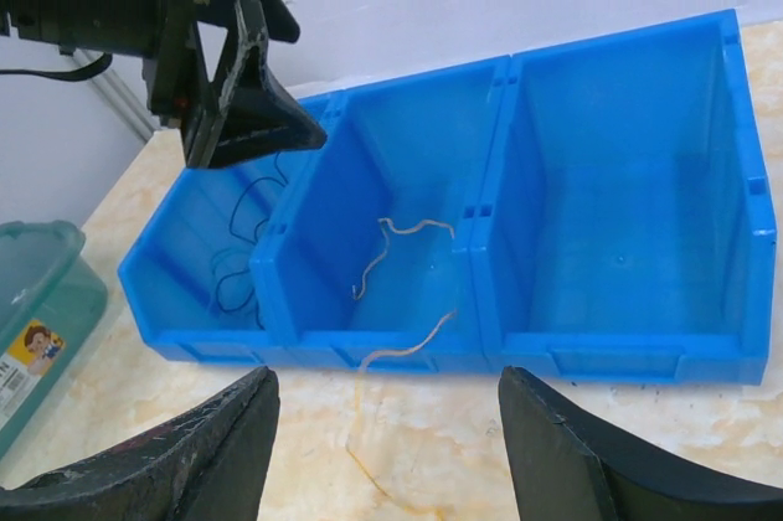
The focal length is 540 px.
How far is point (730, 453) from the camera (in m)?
0.30
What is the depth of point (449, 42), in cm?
65.2
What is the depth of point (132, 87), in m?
0.84
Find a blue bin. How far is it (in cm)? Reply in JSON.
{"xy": [626, 230], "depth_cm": 41.8}
